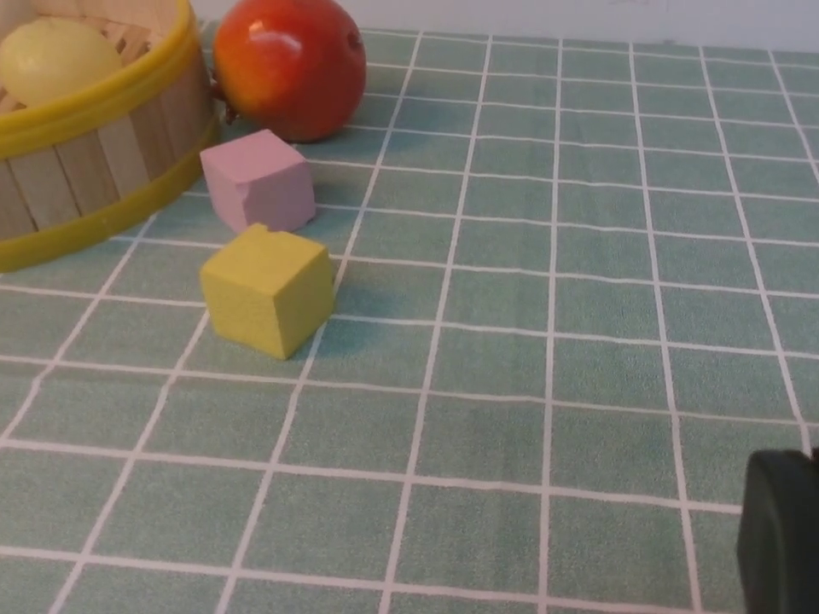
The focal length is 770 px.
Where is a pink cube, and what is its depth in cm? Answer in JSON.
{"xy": [259, 180], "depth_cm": 34.2}
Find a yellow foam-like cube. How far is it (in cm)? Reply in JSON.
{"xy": [266, 275], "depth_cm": 29.3}
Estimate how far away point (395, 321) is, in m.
0.329
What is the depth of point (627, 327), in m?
0.334
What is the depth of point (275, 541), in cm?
25.1
